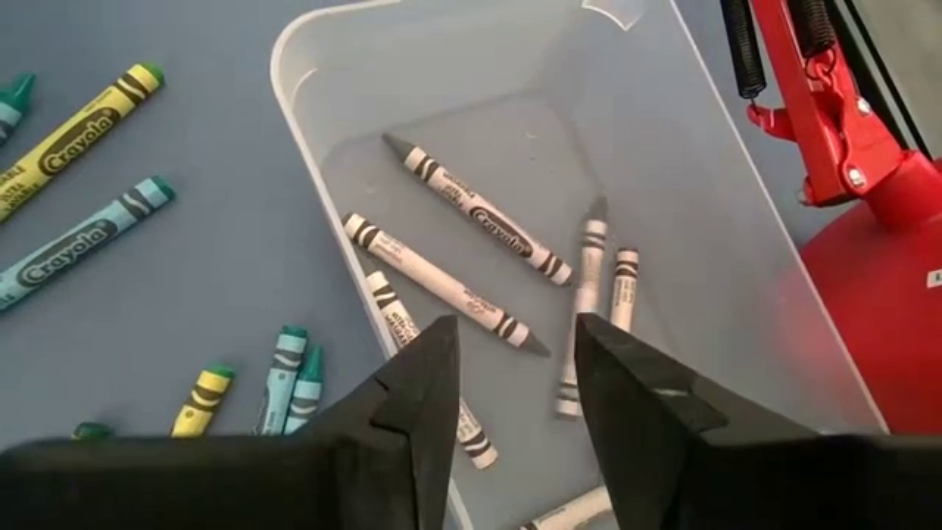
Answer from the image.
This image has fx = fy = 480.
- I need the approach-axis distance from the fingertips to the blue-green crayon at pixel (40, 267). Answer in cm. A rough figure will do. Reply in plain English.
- The forward distance from the fingertips along the gripper's axis to the blue-green crayon at pixel (40, 267) is 4 cm.
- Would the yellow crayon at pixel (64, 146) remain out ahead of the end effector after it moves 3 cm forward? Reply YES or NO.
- YES
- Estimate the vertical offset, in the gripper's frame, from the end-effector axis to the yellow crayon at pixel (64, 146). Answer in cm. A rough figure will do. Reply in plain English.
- The gripper's vertical error to the yellow crayon at pixel (64, 146), expressed in its own frame, is 4 cm up.
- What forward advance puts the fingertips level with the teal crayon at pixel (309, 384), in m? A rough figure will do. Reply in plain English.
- To be level with the teal crayon at pixel (309, 384), the gripper must still advance 0.04 m.
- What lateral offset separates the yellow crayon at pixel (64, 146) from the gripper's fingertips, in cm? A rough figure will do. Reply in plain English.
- Taken left-right from the claw, the yellow crayon at pixel (64, 146) is located 14 cm left.
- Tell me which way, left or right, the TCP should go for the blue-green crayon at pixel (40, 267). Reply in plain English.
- The lateral correction needed for the blue-green crayon at pixel (40, 267) is to the left.
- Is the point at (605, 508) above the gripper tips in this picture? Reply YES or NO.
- NO.
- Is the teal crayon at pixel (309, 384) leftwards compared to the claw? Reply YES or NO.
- YES
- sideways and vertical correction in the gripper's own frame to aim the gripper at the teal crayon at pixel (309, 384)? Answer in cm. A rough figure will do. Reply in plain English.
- The alignment correction needed for the teal crayon at pixel (309, 384) in the end effector's frame is 6 cm left and 4 cm down.
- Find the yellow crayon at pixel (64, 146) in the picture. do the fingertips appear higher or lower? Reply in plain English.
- The fingertips are lower in the picture.
